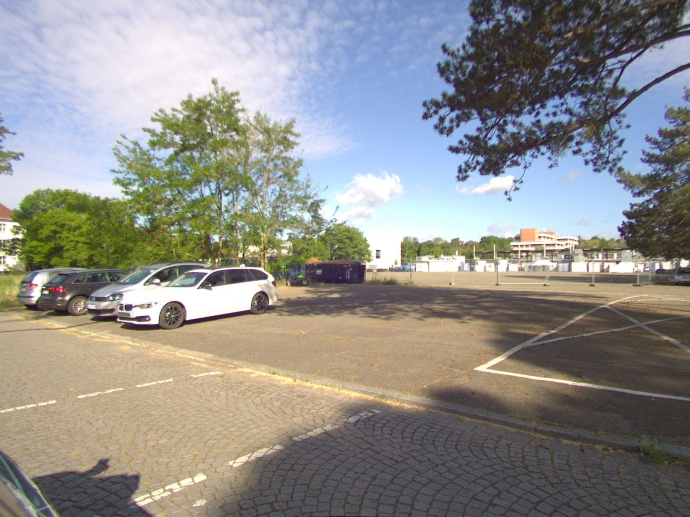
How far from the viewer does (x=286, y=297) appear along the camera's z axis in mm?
19293

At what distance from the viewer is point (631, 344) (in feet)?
24.4

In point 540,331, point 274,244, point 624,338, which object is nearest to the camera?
point 624,338

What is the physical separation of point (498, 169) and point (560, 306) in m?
4.73

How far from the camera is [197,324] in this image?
456 inches

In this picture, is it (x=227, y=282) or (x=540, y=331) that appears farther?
(x=227, y=282)

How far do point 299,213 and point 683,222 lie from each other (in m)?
34.8

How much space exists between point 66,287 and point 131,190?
24.4ft

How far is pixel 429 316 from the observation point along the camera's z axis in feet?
38.4

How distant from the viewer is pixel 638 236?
39.9 metres

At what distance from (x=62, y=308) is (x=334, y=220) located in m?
14.6

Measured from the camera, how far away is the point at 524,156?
11.7 metres

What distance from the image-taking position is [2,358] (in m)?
7.45

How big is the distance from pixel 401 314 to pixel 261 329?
416 cm

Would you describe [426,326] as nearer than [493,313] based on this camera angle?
Yes

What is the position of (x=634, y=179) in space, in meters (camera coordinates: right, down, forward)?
(27.33, -7.23, 40.24)

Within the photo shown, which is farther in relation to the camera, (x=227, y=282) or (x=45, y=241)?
(x=45, y=241)

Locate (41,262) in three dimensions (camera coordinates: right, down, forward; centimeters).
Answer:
(-5081, 57, 7251)

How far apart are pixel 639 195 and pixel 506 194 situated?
38.1 metres

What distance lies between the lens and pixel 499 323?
10.3 metres

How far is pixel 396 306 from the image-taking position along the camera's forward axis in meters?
14.4

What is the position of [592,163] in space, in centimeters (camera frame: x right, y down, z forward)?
(812, -303, 1402)

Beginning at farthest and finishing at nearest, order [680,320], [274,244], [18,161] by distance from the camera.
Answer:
[18,161] > [274,244] > [680,320]
